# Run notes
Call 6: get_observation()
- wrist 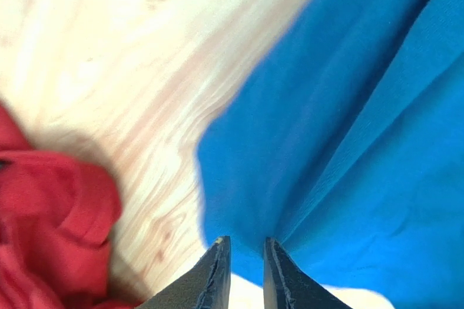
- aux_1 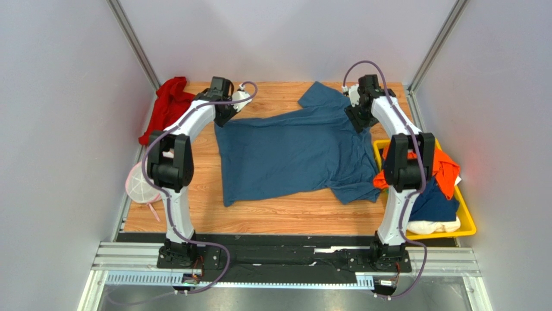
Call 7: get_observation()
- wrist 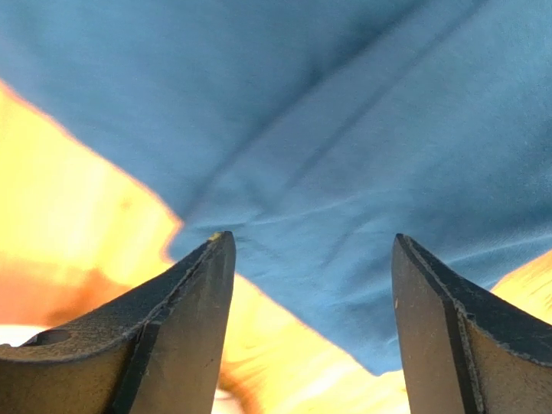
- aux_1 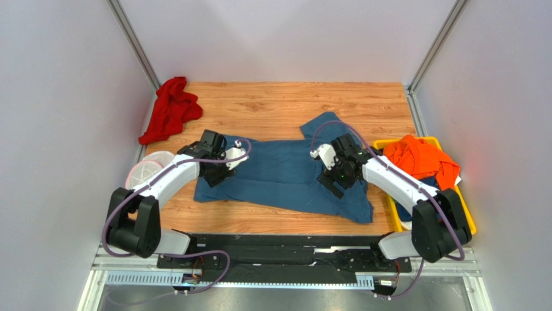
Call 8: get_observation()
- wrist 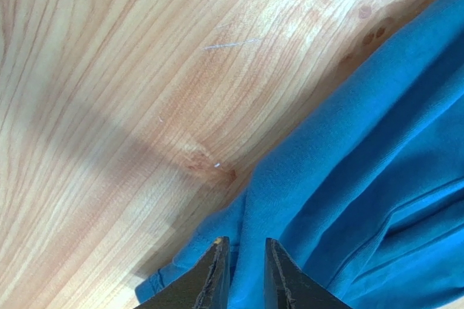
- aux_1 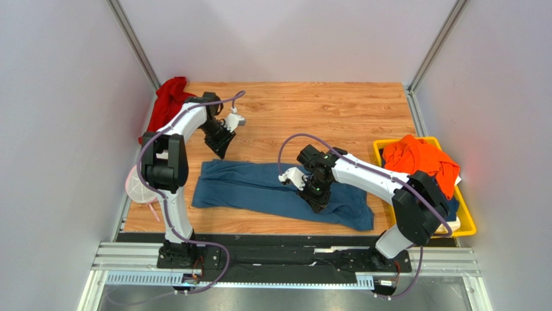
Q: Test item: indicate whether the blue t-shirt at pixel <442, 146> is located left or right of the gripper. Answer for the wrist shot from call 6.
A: right
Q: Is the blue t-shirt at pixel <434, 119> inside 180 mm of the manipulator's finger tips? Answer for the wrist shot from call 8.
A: yes
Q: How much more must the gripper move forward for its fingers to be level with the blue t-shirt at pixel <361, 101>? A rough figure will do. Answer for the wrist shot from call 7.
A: 49 mm
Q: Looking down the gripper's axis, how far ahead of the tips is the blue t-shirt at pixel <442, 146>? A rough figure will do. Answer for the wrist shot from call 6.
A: 50 mm
